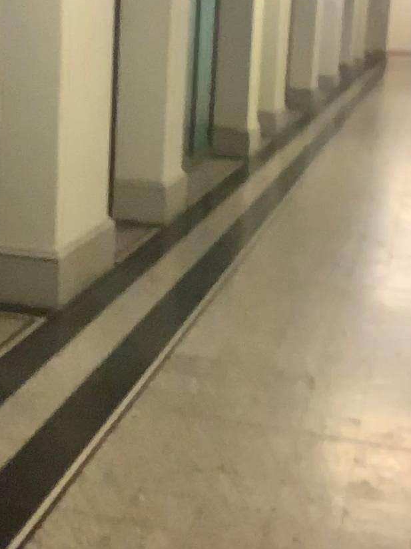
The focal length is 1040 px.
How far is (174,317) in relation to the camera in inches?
193

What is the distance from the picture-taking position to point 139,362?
14.2ft

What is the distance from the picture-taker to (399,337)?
4.84 metres

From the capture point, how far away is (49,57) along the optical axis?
4.73 metres

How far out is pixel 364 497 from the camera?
130 inches

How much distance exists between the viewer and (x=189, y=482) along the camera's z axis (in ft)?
10.9

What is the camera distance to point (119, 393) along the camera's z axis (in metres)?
4.01
